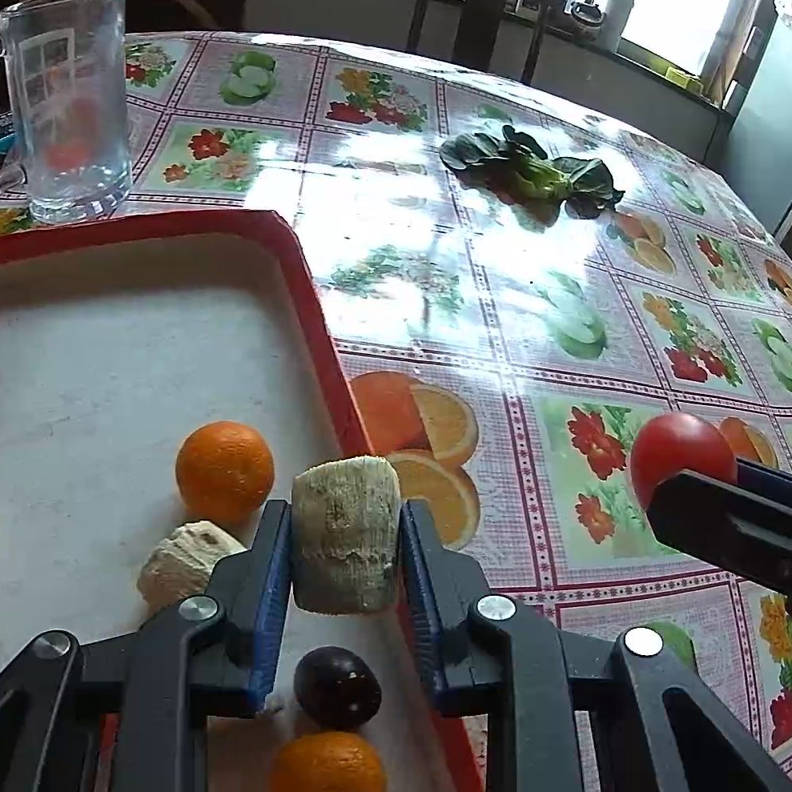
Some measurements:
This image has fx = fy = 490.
- If this image were projected onto a thin screen and watched from behind the screen, would the pale banana chunk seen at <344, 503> appear to the right or left of the red tomato seen at <673, 441>?
= right
- To nest the red tomato seen at <673, 441> onto the pale banana chunk, which horizontal direction must the red tomato seen at <673, 441> move as the camera sees it: right or left?
= left
- In a top-to-bottom list of what's in the photo, would the orange seen at <327, 777> be placed ahead of the red tomato seen at <673, 441>?
= no
- Counting pixel rows from the top of the image, which of the pale banana chunk or the orange seen at <327, 777> has the lower row index?
= the pale banana chunk
